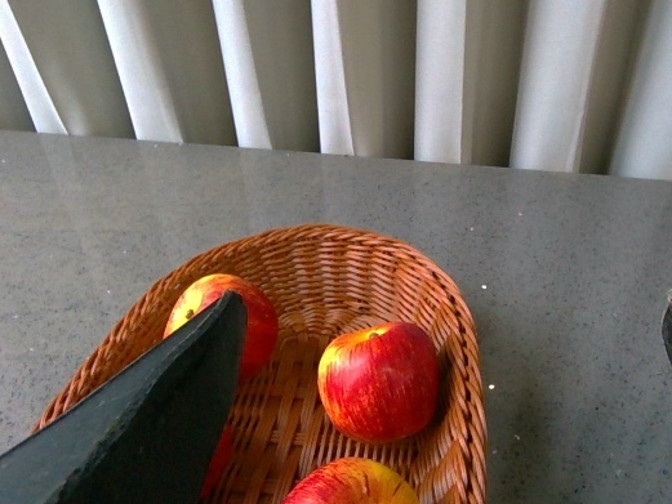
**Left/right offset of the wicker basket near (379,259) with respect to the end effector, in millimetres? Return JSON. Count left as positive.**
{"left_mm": 27}

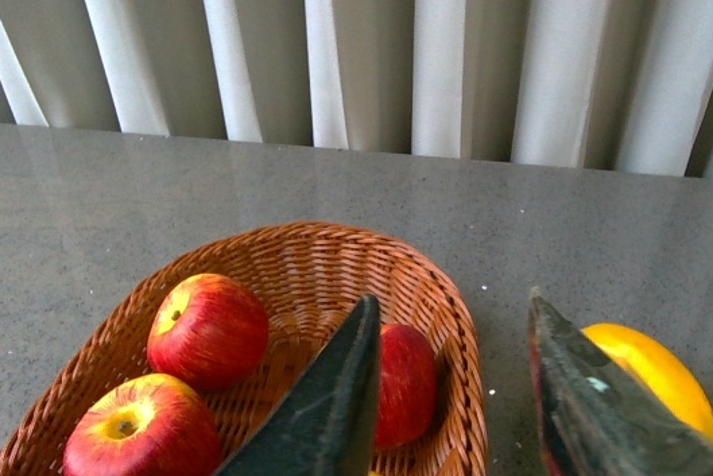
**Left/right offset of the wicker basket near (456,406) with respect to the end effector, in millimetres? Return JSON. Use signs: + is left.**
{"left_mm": -21}

